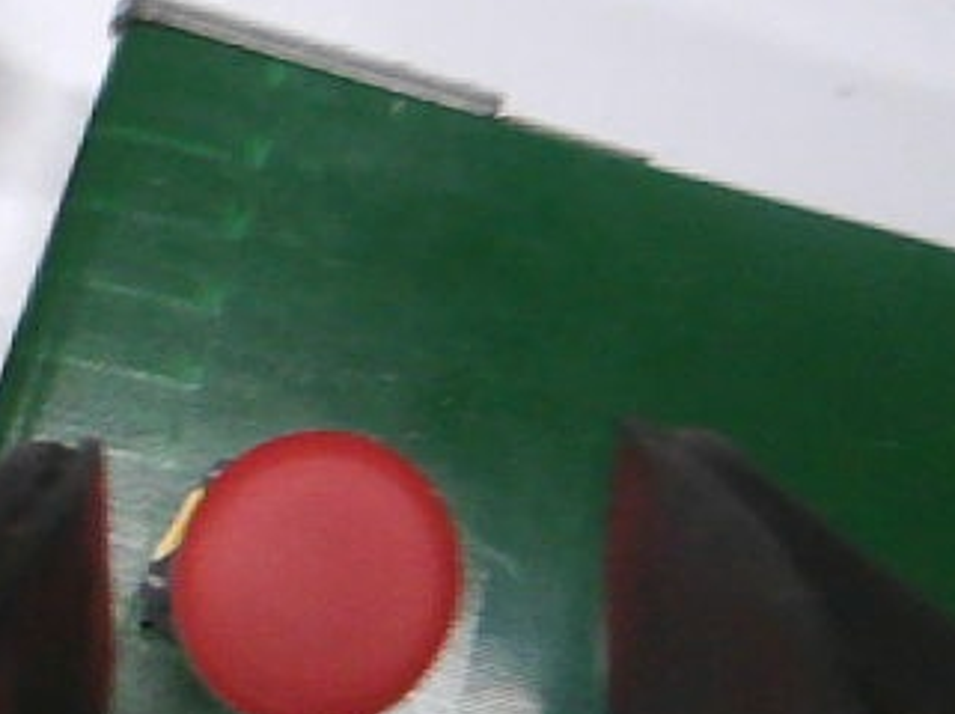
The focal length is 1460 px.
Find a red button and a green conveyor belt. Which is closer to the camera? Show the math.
Red button: pixel (322, 563), depth ≈ 18.6 cm
Green conveyor belt: pixel (296, 245), depth ≈ 28.0 cm
Comparison: 18.6 < 28.0
Closer: red button
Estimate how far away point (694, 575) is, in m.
0.106
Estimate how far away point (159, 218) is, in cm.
27.8
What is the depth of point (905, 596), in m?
0.093
